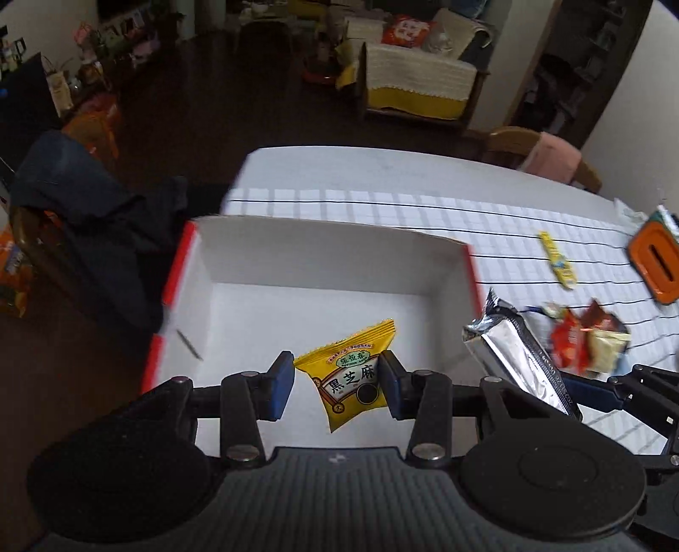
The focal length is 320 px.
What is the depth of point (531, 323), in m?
0.37
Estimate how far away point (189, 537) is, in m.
0.04
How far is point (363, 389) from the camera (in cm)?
14.4
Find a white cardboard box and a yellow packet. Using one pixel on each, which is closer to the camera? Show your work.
White cardboard box: at (255, 288), depth: about 35.8 cm
Yellow packet: at (343, 368), depth: about 14.6 cm
Compare the depths: 14.6 < 35.8
Answer: yellow packet
